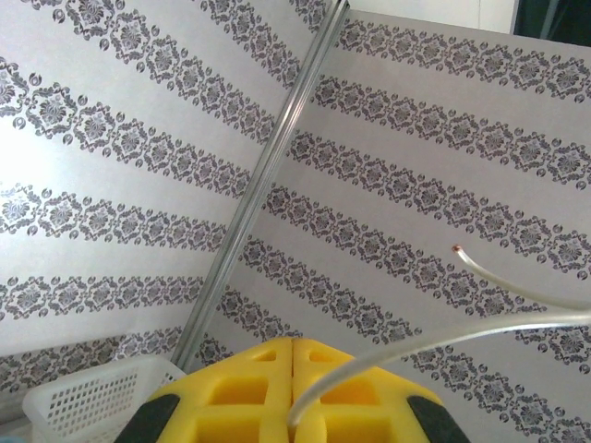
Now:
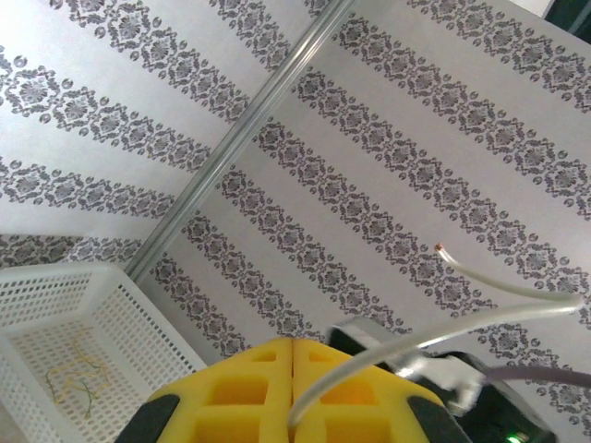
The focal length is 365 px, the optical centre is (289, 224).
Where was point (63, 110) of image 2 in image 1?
[87, 223]
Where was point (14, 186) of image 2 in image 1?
[57, 301]
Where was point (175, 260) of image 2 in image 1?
[217, 339]
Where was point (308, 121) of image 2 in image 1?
[308, 177]
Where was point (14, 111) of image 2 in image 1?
[47, 234]
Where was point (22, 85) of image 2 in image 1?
[51, 211]
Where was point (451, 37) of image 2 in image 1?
[414, 70]
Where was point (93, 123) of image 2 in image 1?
[115, 228]
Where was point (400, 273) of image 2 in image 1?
[434, 298]
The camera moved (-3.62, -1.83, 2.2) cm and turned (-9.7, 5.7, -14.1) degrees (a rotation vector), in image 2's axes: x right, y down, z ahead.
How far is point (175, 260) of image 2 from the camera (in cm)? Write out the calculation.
Same point in image 1: (217, 339)
Lens distortion: small
Without the rotation = (217, 339) rotated by (9.7, -5.7, 14.1) degrees = (163, 252)
Shift in x = 163 − 175 = -12 px
Pixels from centre = 163 − 289 = -126 px
Depth = (focal length × move right − pixels from centre × move ahead) ÷ shift = (365 × (-3.62) − (-126) × 2.2) ÷ (-12) = (-1321.3 − (-277.2)) ÷ (-12) = -1044.1 ÷ (-12) = 87.0 cm
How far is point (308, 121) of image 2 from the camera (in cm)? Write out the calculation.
Same point in image 1: (308, 177)
Lens distortion: small
Without the rotation = (308, 177) rotated by (9.7, -5.7, 14.1) degrees = (291, 115)
Shift in x = 291 − 308 = -17 px
Pixels from centre = 291 − 289 = 2 px
Depth = (focal length × move right − pixels from centre × move ahead) ÷ shift = (365 × (-3.62) − 2 × 2.2) ÷ (-17) = (-1321.3 − 4.4) ÷ (-17) = -1325.7 ÷ (-17) = 78.0 cm
